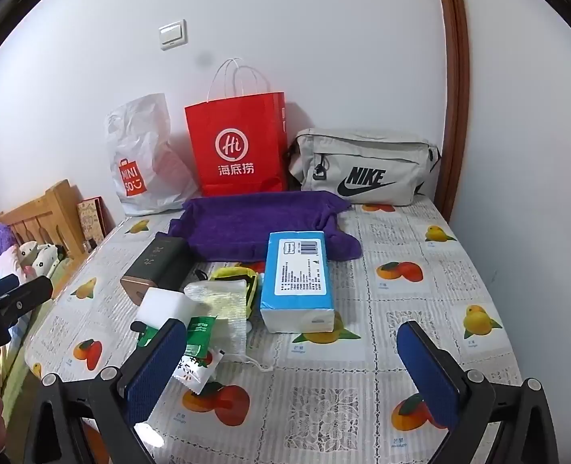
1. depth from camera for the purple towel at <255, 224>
21.1 inches
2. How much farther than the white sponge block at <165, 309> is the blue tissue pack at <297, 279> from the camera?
2.0 inches
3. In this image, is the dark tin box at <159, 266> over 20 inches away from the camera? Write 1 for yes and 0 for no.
0
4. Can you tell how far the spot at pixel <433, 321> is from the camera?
11.6 inches
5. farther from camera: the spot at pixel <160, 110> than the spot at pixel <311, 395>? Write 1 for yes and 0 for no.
1
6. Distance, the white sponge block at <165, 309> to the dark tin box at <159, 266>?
4.3 inches
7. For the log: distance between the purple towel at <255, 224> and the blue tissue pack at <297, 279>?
9.8 inches
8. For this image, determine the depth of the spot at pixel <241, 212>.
23.1 inches
